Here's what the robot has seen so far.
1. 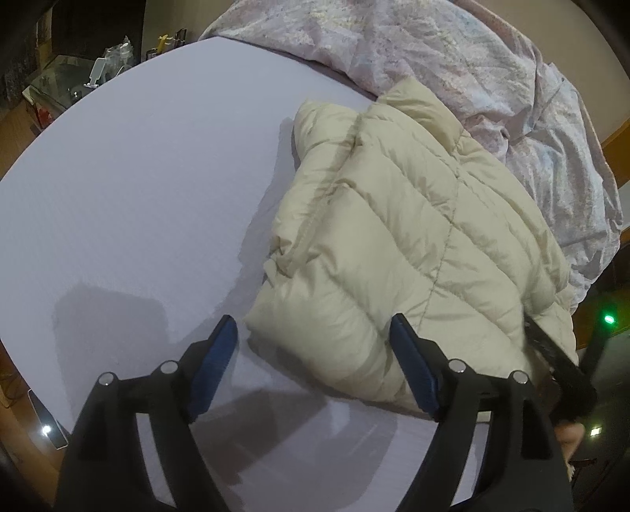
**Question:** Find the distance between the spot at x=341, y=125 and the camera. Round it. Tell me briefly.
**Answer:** Roughly 16 centimeters.

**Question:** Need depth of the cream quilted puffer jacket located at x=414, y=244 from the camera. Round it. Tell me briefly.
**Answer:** Estimated at 14 centimeters.

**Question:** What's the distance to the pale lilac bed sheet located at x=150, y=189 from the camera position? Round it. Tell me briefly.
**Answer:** Maybe 14 centimeters.

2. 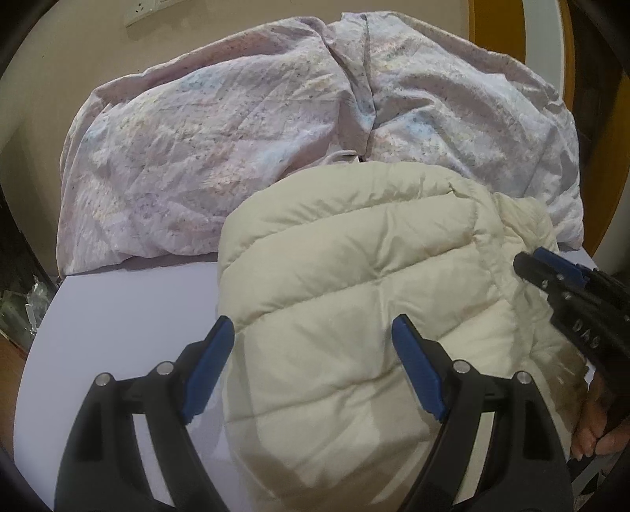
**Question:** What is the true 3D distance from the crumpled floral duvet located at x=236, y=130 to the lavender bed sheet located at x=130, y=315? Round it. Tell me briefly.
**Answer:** Looks like 26 centimeters.

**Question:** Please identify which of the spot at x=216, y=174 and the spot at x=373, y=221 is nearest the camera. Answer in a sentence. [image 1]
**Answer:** The spot at x=373, y=221 is nearer the lens.

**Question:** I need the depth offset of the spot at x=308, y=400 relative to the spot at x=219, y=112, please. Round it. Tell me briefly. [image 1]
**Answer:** Estimated -6 centimeters.

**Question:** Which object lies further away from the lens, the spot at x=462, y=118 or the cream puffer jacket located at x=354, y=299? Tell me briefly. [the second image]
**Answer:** Farther: the spot at x=462, y=118

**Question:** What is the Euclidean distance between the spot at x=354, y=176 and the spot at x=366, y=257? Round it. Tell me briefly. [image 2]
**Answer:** Somewhere around 6 centimeters.

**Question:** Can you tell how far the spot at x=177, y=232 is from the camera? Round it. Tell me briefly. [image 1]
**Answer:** 14 centimeters.

